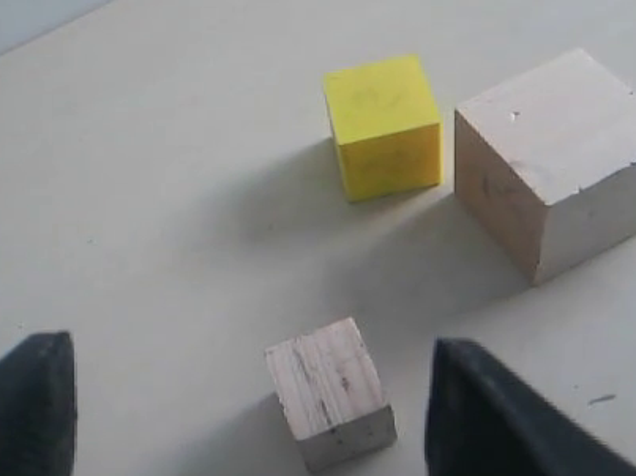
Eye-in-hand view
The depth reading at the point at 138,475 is 0.423 m.
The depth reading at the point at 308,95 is 0.558 m.
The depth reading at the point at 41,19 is 0.628 m.
